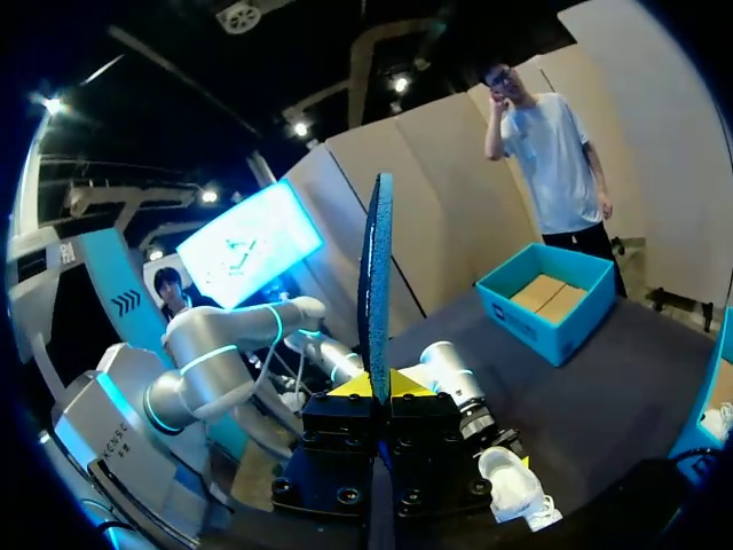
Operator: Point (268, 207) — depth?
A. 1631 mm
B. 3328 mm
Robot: A
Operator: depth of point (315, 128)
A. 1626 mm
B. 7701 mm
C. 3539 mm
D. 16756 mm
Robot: C
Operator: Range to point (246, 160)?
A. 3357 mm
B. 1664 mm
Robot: A
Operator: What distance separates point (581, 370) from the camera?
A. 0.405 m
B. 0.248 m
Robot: A
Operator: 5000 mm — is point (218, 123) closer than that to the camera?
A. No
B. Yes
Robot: B
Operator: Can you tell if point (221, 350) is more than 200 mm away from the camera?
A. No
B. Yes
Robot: B
